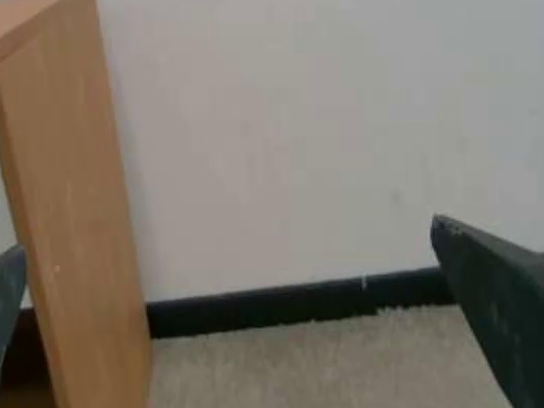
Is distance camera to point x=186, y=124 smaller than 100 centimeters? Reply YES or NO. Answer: YES.
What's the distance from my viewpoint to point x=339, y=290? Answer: 87.1 centimeters.
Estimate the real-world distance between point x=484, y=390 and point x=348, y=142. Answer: 32.1 centimeters.
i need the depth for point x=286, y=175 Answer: 79.4 centimeters.
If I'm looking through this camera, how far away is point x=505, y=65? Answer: 78.1 centimeters.
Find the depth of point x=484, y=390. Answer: 74.9 centimeters.
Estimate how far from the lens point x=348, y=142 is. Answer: 78.9 centimeters.
